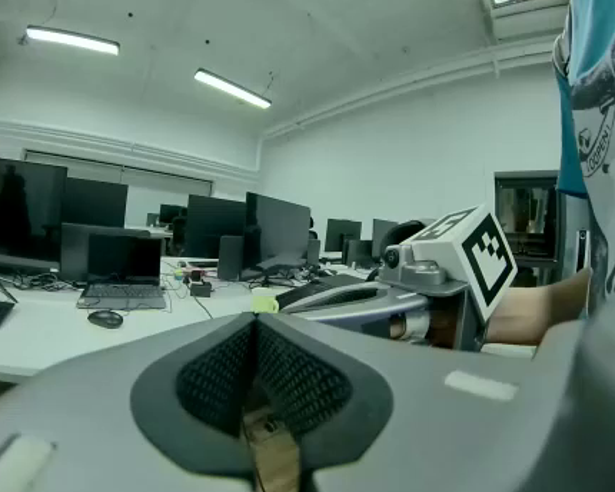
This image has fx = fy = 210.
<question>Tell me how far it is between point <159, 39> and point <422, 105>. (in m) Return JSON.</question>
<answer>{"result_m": 3.46}</answer>
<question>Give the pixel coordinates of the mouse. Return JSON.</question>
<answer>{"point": [105, 318]}</answer>
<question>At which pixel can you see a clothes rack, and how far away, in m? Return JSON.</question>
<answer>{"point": null, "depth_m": null}</answer>
